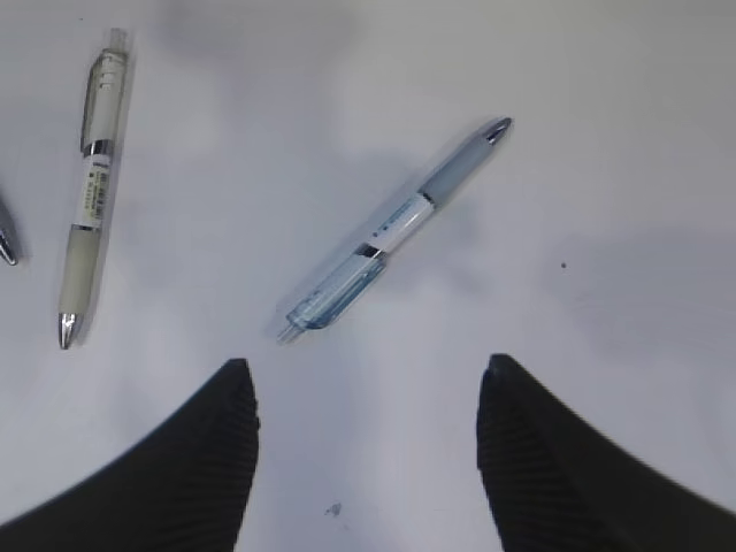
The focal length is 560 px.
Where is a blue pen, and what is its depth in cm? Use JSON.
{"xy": [391, 230], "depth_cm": 25.2}
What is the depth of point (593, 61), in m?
0.270
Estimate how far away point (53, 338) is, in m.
0.258
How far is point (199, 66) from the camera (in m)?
0.269
